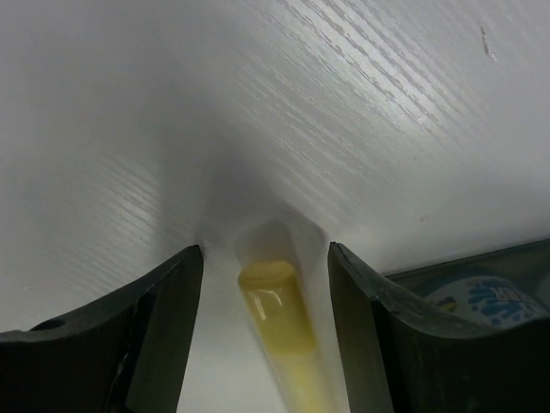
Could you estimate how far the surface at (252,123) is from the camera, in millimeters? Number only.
132
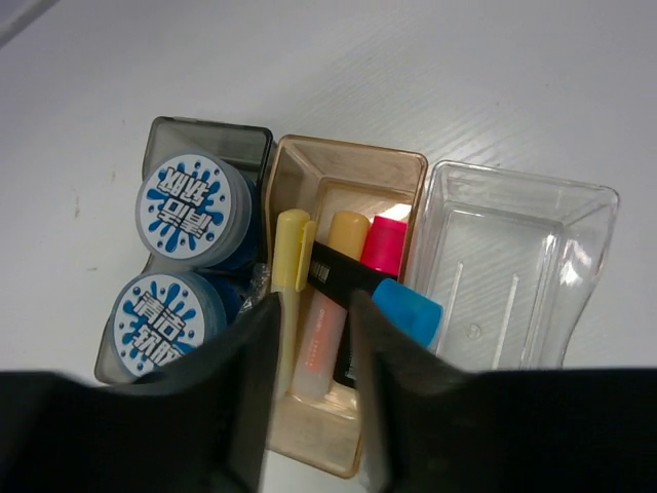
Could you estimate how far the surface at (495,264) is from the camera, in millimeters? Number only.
240
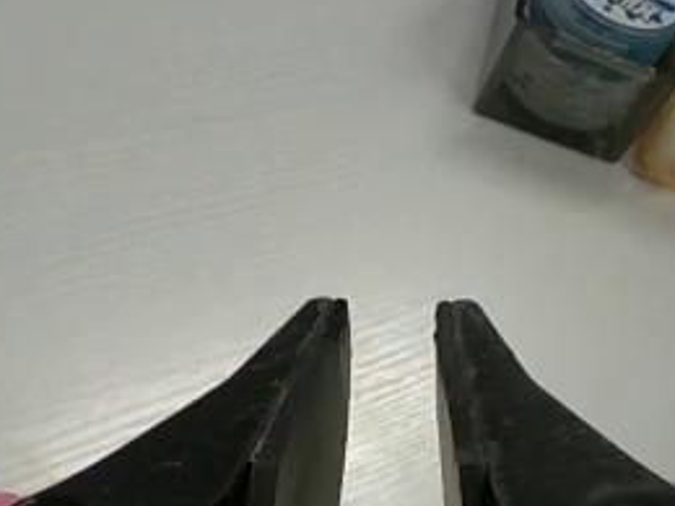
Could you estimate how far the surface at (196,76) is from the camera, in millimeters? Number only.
430
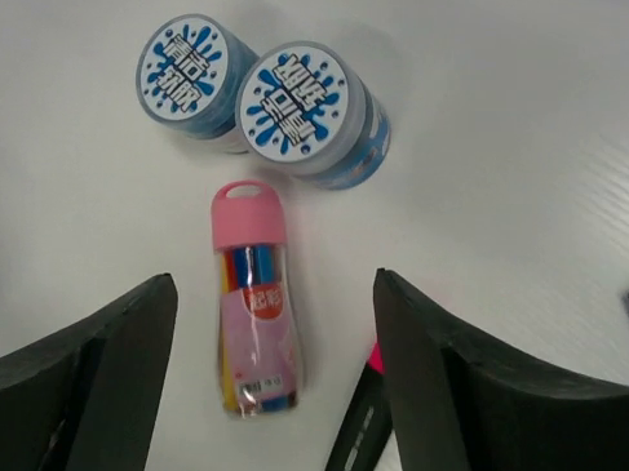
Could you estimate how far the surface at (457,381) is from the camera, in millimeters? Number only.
79
